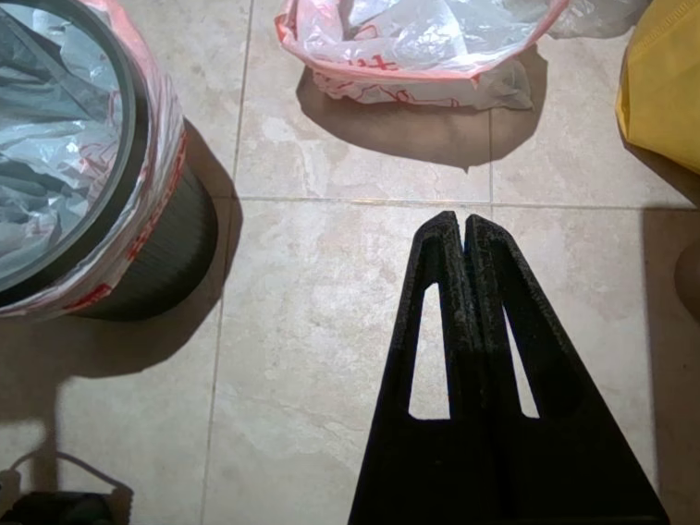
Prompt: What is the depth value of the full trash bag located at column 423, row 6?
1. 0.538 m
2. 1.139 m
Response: 1.

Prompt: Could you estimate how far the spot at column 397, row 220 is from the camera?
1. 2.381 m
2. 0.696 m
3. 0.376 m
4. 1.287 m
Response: 2.

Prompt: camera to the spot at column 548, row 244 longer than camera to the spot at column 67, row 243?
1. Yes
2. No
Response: 1.

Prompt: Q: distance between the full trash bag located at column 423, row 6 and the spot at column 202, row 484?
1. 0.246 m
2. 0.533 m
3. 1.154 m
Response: 2.

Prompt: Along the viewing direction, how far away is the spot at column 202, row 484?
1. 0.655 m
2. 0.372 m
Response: 1.

